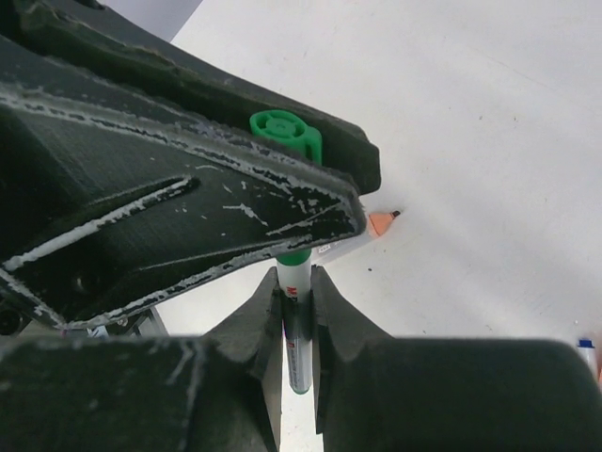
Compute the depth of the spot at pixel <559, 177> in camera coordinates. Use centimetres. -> 28.4 centimetres.
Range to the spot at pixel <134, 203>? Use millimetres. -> 77 millimetres.
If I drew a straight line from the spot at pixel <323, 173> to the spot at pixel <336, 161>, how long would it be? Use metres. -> 0.022 metres.
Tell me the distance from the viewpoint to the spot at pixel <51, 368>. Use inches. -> 1.3 inches.
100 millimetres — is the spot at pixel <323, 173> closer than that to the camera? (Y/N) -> Y.
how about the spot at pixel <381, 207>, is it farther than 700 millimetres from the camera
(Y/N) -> N.
